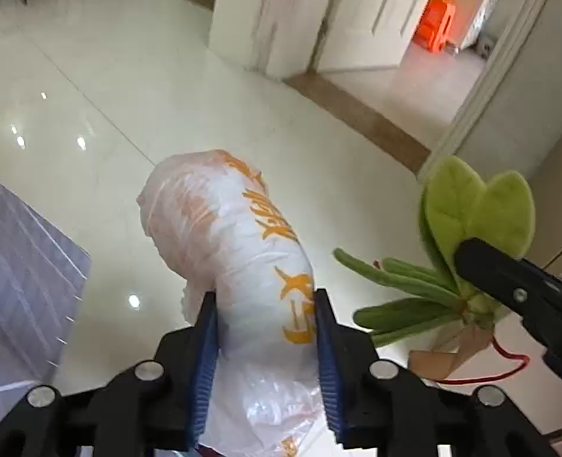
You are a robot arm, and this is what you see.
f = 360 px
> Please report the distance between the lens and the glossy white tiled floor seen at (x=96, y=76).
1.261 meters
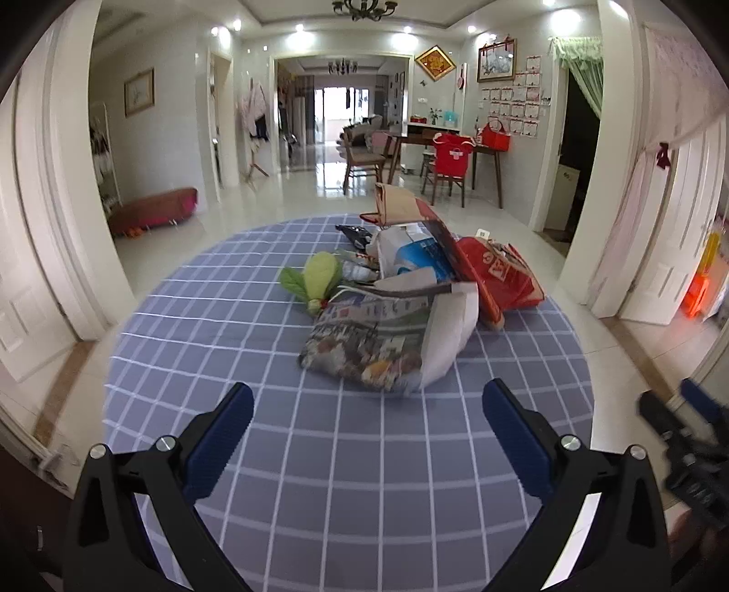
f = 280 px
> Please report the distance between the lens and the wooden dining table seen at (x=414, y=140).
2.464 meters
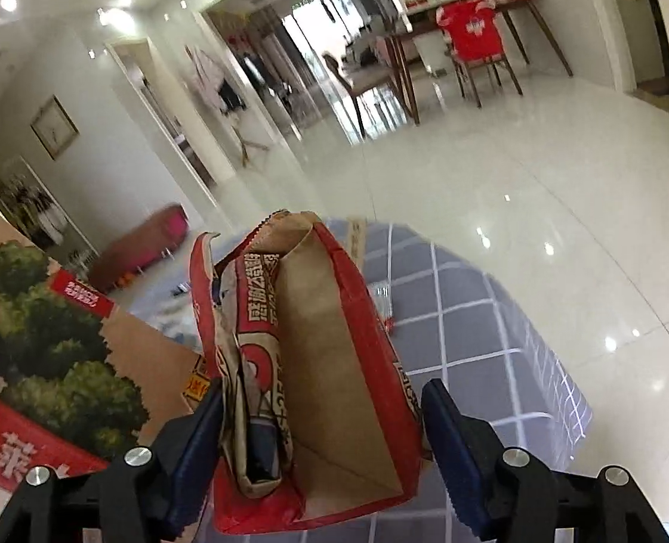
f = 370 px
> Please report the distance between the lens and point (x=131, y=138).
2.571 meters
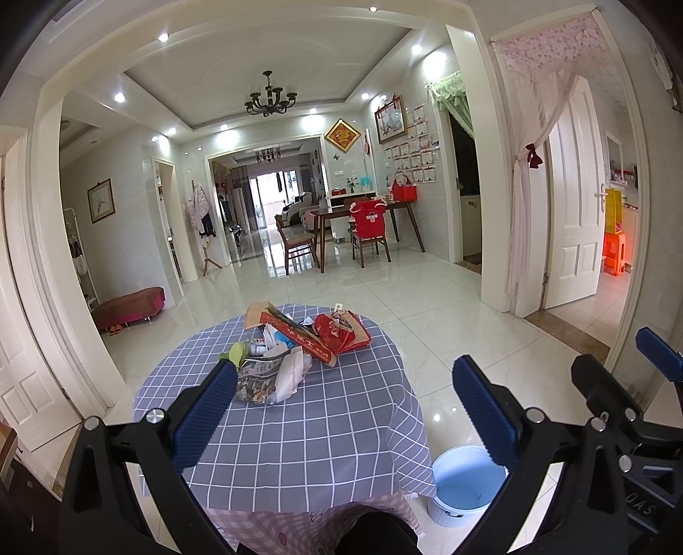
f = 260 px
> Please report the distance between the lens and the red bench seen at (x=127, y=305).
2.251 meters
